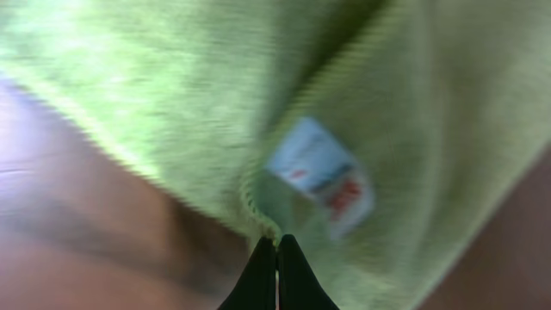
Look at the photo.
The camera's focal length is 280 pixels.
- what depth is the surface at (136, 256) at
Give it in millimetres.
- about 93 millimetres
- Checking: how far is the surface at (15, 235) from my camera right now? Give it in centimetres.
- about 7.9 centimetres
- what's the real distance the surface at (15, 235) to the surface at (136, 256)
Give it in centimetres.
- about 3.3 centimetres
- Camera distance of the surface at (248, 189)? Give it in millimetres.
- about 91 millimetres
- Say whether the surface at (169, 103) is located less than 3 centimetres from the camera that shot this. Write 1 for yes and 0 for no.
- 0
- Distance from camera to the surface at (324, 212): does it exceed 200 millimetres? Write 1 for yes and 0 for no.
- 0
